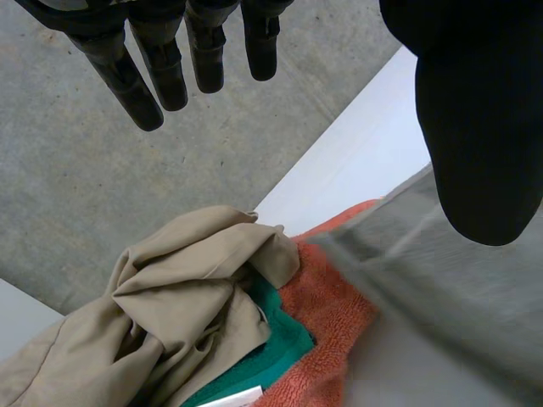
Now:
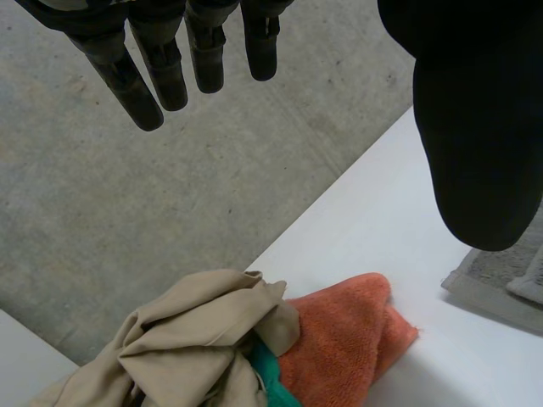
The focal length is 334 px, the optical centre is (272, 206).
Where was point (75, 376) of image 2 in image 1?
[71, 317]
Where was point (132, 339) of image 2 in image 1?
[126, 278]
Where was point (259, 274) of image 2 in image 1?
[254, 214]
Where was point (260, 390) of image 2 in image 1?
[262, 321]
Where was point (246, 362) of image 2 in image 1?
[246, 296]
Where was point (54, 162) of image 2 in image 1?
[31, 120]
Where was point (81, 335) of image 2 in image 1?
[82, 297]
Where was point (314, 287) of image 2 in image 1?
[312, 226]
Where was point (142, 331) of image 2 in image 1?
[136, 269]
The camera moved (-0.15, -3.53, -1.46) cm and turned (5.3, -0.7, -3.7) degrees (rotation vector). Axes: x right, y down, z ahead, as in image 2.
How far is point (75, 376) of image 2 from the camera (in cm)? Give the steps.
In image 1: (71, 317)
Lens distortion: small
Without the rotation = (71, 317) rotated by (-5.3, 0.7, 3.7) degrees = (62, 338)
Disparity in y = 338 - 376 = -38 px
Pixels from centre = 338 - 206 = 132 px
Depth = (focal length · move down - pixels from centre · move ahead) / disparity = (334 · (-3.53) - 132 · (-1.46)) / (-38) = (-1179.02 - (-192.72)) / (-38) = -986.3 / (-38) = 26.0 cm
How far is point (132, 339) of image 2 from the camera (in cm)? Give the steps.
In image 1: (126, 278)
Lens distortion: small
Without the rotation = (126, 278) rotated by (-5.3, 0.7, 3.7) degrees = (122, 301)
Disparity in y = 301 - 339 = -38 px
Pixels from centre = 301 - 206 = 95 px
Depth = (focal length · move down - pixels from centre · move ahead) / disparity = (334 · (-3.53) - 95 · (-1.46)) / (-38) = (-1179.02 - (-138.7)) / (-38) = -1040.32 / (-38) = 27.4 cm
